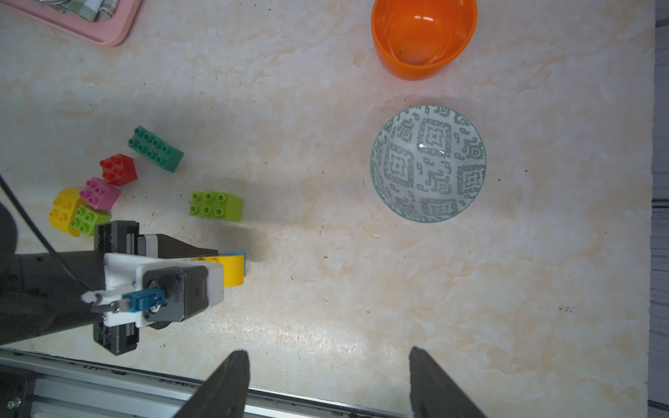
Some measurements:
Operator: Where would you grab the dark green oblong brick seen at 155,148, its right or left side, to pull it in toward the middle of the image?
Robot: right
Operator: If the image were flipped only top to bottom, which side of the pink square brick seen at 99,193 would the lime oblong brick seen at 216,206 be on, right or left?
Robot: right
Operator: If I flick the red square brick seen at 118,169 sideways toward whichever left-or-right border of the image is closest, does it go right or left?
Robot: left
